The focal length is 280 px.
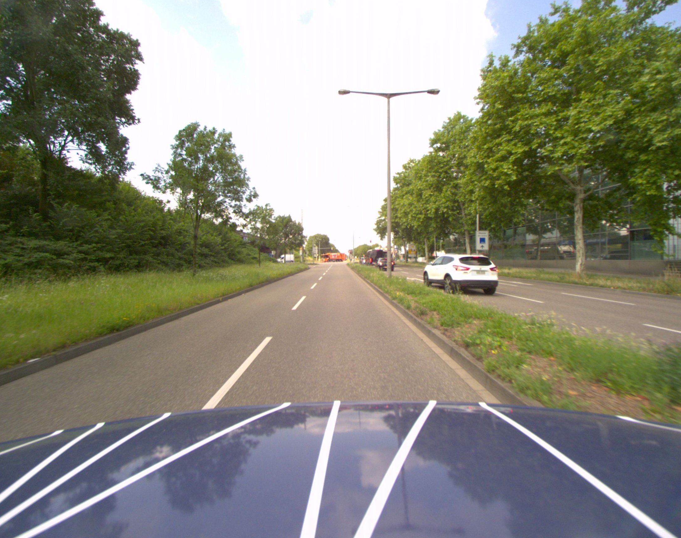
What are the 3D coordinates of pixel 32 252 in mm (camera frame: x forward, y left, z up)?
(11294, 12476, 656)

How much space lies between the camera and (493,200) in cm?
1899

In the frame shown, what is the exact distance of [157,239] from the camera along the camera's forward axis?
19.4 metres

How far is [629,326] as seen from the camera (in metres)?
6.89

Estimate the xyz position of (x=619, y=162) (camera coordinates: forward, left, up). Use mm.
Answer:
(16826, -16577, 6363)

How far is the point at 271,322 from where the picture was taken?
7614 mm

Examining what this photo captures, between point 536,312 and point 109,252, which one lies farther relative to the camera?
point 109,252

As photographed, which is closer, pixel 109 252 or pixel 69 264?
pixel 69 264

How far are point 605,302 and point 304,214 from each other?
60.2 m

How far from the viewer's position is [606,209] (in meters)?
15.4

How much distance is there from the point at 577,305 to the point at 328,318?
29.6 ft

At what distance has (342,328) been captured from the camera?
272 inches

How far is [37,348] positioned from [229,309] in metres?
5.17

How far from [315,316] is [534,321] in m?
5.66

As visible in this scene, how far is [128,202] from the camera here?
1999 cm

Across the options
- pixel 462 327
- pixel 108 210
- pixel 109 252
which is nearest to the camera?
pixel 462 327

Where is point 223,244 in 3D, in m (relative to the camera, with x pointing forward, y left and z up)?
(28.03, 11.75, 2.49)

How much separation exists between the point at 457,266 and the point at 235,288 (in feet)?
31.6

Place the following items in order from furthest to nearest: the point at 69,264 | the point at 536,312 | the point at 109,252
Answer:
1. the point at 109,252
2. the point at 69,264
3. the point at 536,312

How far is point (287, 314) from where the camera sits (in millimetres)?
8593

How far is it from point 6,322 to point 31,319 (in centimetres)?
37

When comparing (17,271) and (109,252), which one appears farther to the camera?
(109,252)

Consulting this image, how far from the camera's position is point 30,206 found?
14.1 m
